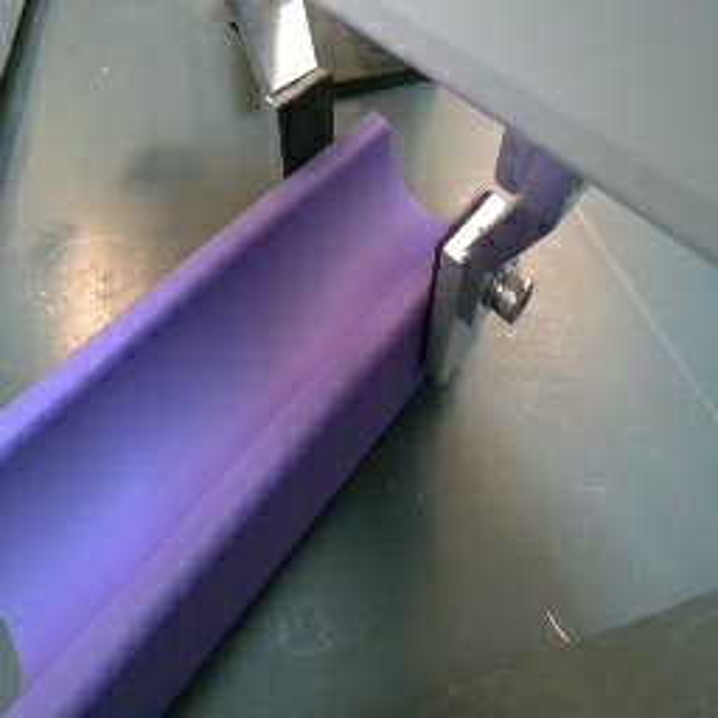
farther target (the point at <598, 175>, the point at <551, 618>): point at <551, 618>
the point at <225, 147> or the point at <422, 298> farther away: point at <225, 147>
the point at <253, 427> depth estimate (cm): 13.0
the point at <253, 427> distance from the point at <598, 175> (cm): 9.9
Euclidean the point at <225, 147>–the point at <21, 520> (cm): 14.6
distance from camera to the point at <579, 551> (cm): 12.0
